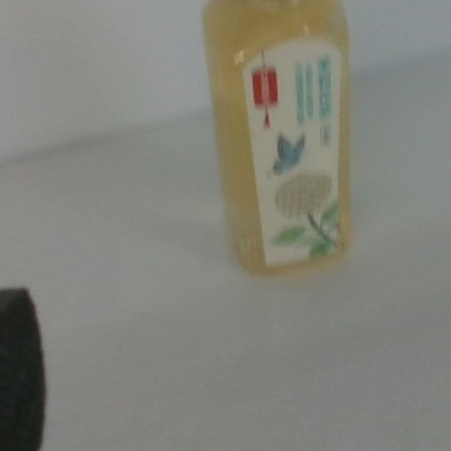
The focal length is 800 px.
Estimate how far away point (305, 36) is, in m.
0.328
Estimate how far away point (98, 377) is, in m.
0.359
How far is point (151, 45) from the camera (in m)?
0.488
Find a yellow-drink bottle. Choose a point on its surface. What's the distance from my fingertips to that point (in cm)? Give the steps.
Where the fingertips would meet: pixel (292, 341), depth ~ 11.9 cm
Yellow-drink bottle: pixel (282, 64), depth ~ 33.3 cm
Ahead = object depth - fingertip depth = 33.3 - 11.9 = 21.4 cm
Right of the fingertips ~ 0.3 cm
Down from the fingertips ~ -6.0 cm
Straight-line distance = sqrt(ahead**2 + right**2 + down**2) = sqrt(21.4**2 + 0.3**2 + (-6.0)**2) = 22.2 cm
